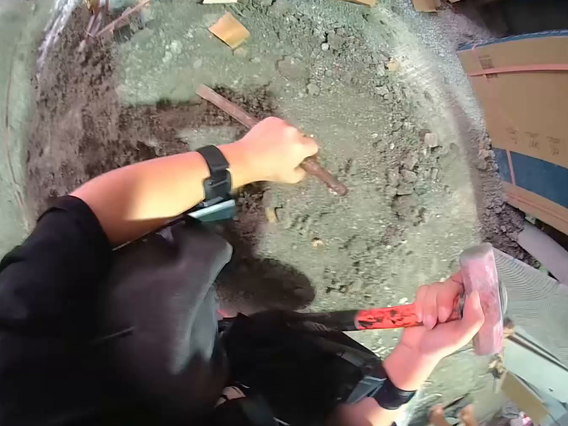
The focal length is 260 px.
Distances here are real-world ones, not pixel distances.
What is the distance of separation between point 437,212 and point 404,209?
4.44 inches

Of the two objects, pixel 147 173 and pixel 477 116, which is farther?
pixel 477 116

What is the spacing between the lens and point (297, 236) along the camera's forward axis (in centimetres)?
56.2

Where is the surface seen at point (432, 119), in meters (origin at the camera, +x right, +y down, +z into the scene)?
(0.322, -0.205, 0.468)

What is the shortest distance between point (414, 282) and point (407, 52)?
579 millimetres

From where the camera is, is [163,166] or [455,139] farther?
[455,139]

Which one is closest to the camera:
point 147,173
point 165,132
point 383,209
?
point 147,173

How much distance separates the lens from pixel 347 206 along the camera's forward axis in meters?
0.549

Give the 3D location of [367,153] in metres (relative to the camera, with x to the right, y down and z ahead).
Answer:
(0.169, -0.120, 0.498)

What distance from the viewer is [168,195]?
0.243m

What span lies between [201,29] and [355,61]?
1.005 ft

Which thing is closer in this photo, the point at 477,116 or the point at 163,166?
the point at 163,166

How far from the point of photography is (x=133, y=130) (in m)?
0.431

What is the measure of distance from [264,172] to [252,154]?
0.091 ft

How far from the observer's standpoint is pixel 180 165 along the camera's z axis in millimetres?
245

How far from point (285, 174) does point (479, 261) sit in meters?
0.237

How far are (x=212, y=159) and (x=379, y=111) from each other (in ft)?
1.174

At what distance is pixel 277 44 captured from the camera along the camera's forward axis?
1.370ft

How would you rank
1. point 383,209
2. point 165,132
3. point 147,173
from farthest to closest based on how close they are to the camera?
point 383,209 → point 165,132 → point 147,173

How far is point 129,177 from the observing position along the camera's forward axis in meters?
0.206

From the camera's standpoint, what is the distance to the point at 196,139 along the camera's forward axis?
1.543 feet

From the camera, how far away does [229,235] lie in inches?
21.56

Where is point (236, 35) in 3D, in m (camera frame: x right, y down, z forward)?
(-0.088, -0.342, 0.407)
